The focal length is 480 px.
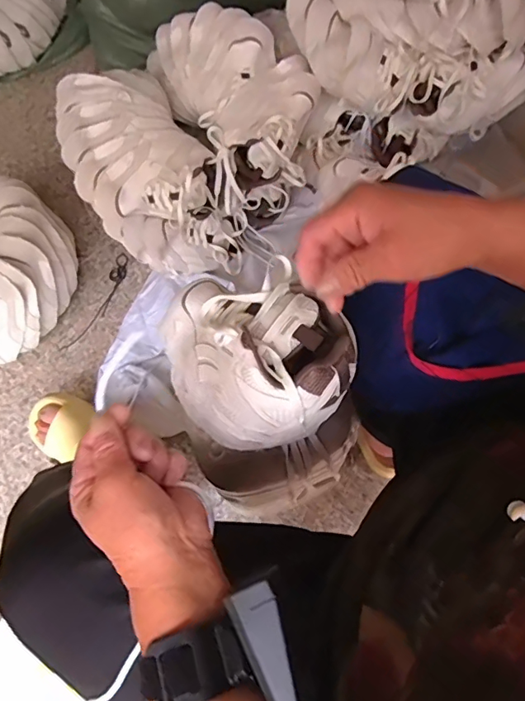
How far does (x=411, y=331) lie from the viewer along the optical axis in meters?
0.44

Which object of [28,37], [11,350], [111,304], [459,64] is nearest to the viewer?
[459,64]

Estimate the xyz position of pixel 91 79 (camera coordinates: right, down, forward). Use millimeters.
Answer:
(-289, -456, 813)

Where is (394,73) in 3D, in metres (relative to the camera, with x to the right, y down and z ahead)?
(0.218, -0.459, 0.798)

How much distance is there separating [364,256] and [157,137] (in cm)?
61.5

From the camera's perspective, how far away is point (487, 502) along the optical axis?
0.28 metres

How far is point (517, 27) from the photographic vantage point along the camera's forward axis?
75.9 centimetres

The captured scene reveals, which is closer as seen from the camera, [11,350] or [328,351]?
[328,351]

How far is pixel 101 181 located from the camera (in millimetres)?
774

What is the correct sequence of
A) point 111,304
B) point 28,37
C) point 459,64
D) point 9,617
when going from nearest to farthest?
point 9,617
point 459,64
point 111,304
point 28,37

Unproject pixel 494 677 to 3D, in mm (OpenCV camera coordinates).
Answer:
(93, 131, 193)

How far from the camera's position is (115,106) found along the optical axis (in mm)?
795

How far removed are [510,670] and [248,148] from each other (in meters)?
0.78

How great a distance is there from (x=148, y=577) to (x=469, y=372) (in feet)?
0.97

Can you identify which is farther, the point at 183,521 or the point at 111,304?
the point at 111,304

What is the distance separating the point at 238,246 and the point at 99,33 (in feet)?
2.06

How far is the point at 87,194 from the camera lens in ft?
2.62

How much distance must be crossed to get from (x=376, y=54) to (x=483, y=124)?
244mm

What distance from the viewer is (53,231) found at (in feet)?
2.92

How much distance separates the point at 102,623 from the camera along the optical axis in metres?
0.41

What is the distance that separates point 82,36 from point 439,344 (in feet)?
4.28

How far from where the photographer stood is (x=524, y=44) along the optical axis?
78.6 centimetres

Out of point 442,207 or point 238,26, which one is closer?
point 442,207
